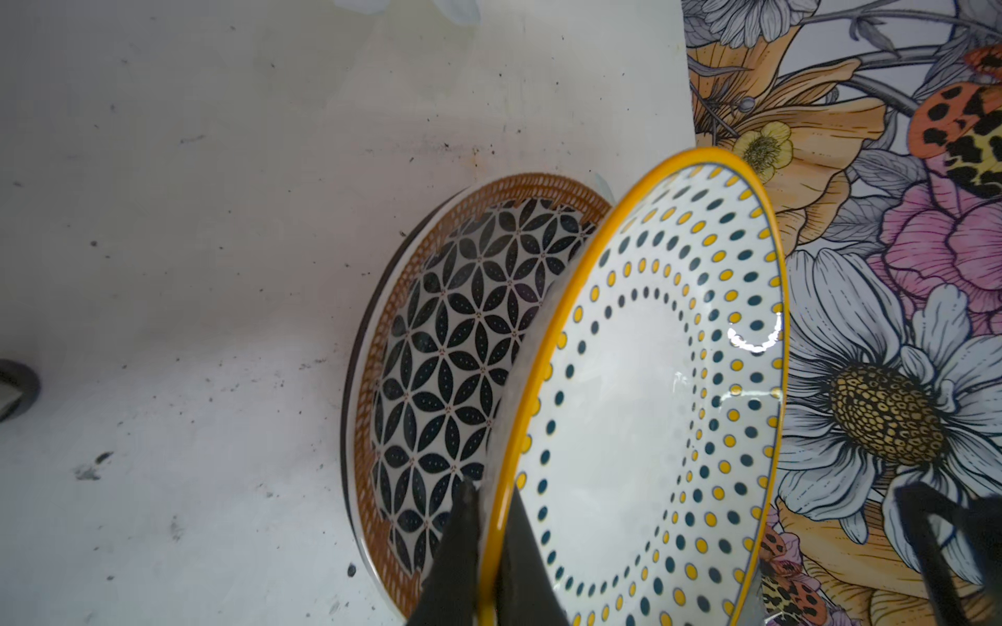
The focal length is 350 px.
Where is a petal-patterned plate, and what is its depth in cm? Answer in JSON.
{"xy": [436, 301], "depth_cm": 15.7}
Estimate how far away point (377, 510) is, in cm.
12.2
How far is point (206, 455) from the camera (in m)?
0.125
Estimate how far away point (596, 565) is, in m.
0.149
